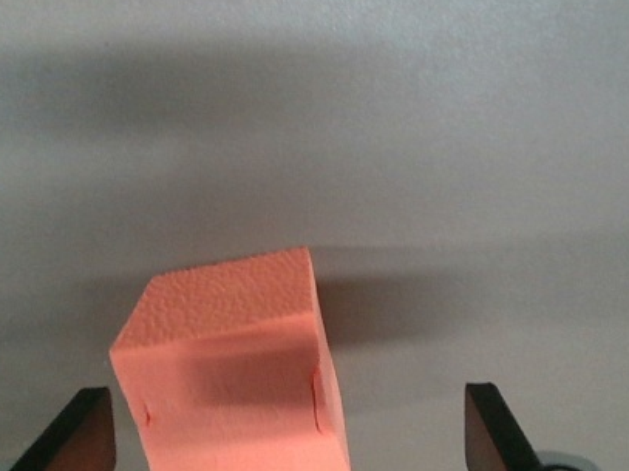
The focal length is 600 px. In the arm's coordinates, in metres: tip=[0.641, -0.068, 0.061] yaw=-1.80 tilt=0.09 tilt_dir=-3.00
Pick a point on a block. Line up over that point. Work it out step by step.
Block: pixel (237, 386)
Going straight down, the gripper lands at: (291, 384)
Error right in the picture ~ -0.015 m
Error up in the picture ~ 0.000 m
Picture right, in the arm's axes = (cos(yaw), sin(yaw)) = (cos(-1.80), sin(-1.80)) = (-0.227, -0.974)
Picture up, in the arm's axes = (-sin(yaw), cos(yaw)) = (0.974, -0.227)
Move = error right * picture right + error up * picture up = -0.015 * (-0.227, -0.974) + 0.000 * (0.974, -0.227) = (0.003, 0.015) m
New position = tip + move = (0.641, -0.068) + (0.003, 0.015) = (0.644, -0.053) m
Distance to move = sqrt(0.003**2 + 0.015**2) = 0.015 m
Lined up already (within 0.02 m)? 0.015 < 0.02, so yes
